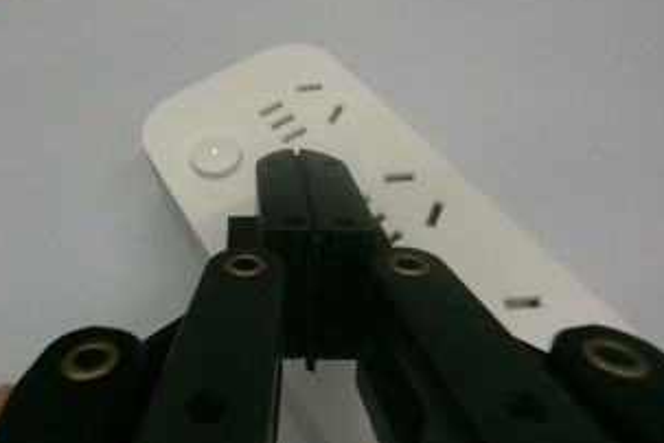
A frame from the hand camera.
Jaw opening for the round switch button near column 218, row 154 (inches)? Approx. 0.6 inches
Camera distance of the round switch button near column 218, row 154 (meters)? Approx. 0.142 meters
